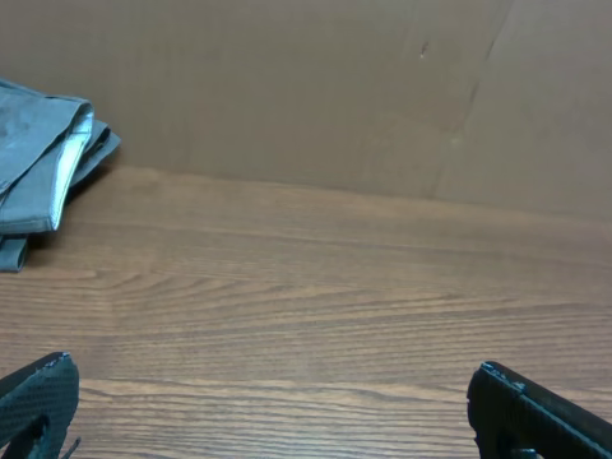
The front-to-back separation from the spot at pixel [388, 318] back to the spot at pixel [185, 139] is 17.2 centimeters.
The front-to-back separation from the spot at pixel [46, 103] back to the spot at pixel [463, 168] is 24.1 centimeters.
The front-to-back separation from the spot at pixel [78, 49] back to the spot at pixel [333, 114] is 10.5 centimeters.
